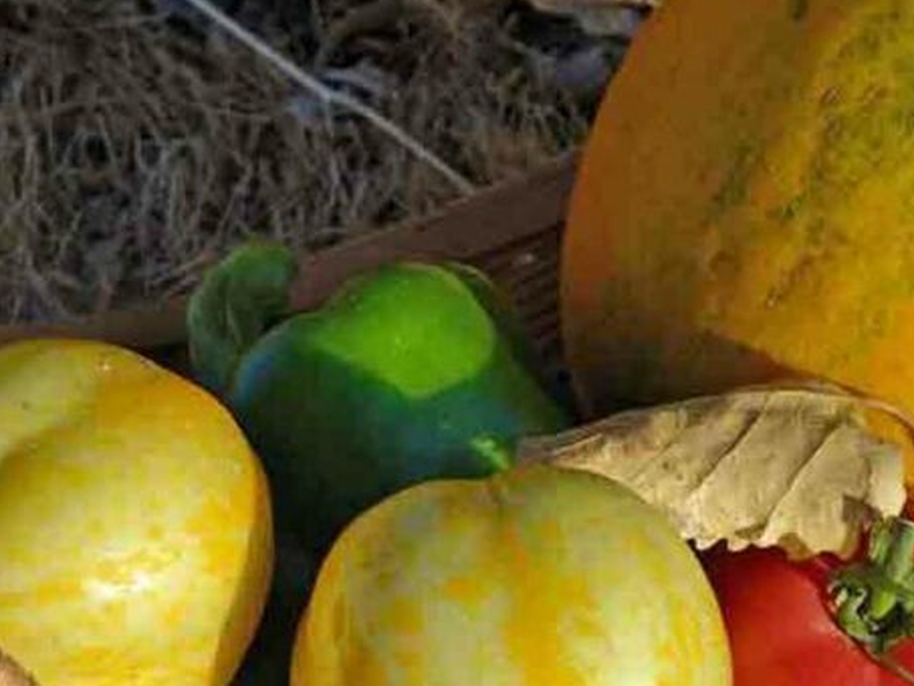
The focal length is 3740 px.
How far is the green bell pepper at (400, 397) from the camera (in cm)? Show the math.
Opposite edges: (252, 243), (391, 495)
True span ≈ 6.8 cm
Span in the image = √((391 - 252)² + (495 - 243)²) = 288 px
Distance from the camera = focal length × true span / span in the image = 3740 × 6.8 / 288 = 88.3 cm
